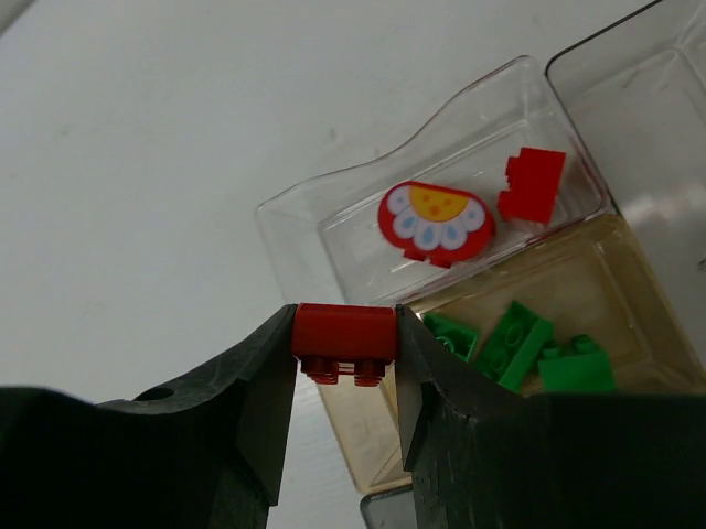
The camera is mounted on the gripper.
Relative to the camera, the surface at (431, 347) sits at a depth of ten centimetres.
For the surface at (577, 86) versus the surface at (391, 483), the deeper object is the surface at (577, 86).
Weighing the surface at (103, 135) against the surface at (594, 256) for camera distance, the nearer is the surface at (594, 256).
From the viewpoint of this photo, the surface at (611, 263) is twenty-three centimetres away.
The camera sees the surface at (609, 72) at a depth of twenty-four centimetres.
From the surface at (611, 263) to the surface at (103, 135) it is forty-one centimetres.
